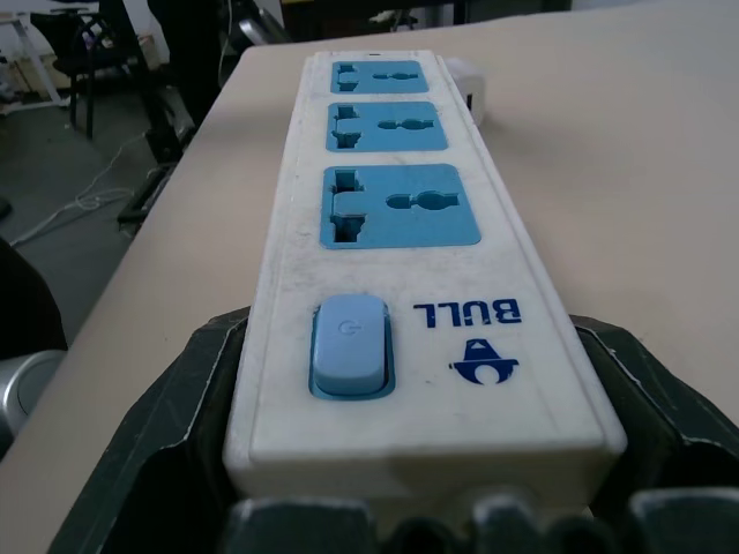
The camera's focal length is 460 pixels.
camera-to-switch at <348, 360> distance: 64mm
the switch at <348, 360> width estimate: 10mm
